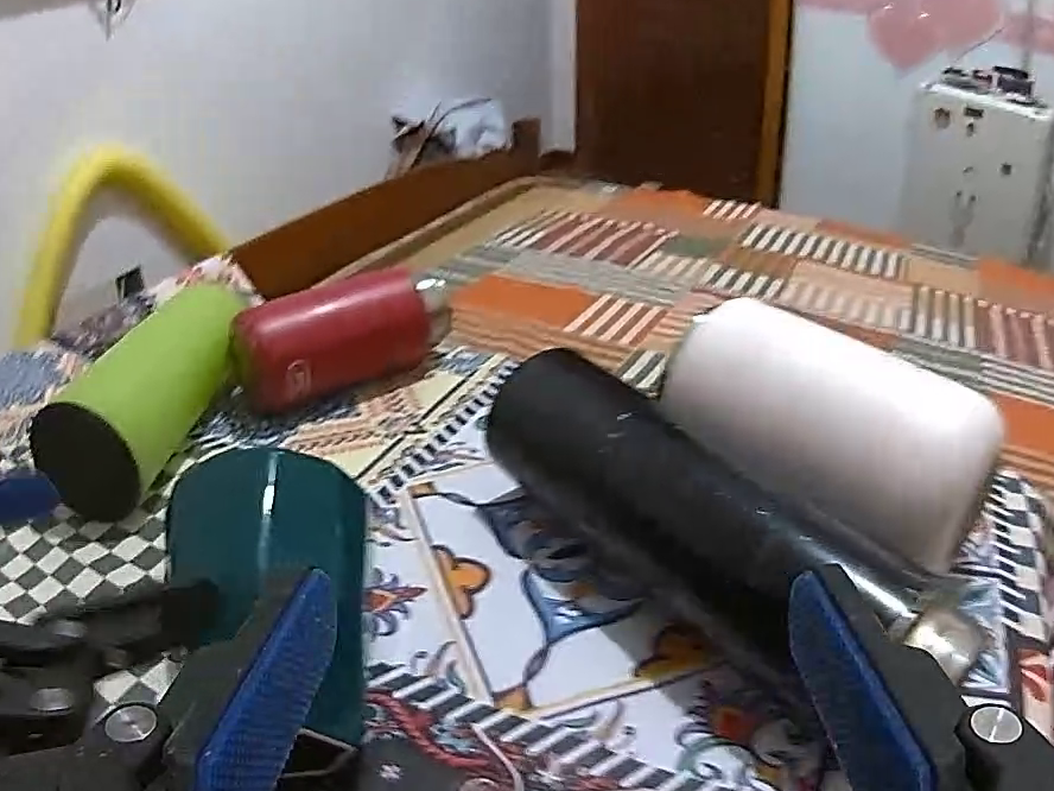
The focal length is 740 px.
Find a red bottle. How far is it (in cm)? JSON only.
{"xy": [318, 341], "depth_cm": 38.1}
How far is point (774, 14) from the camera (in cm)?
185.3
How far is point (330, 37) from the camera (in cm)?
168.9
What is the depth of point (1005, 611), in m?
0.254
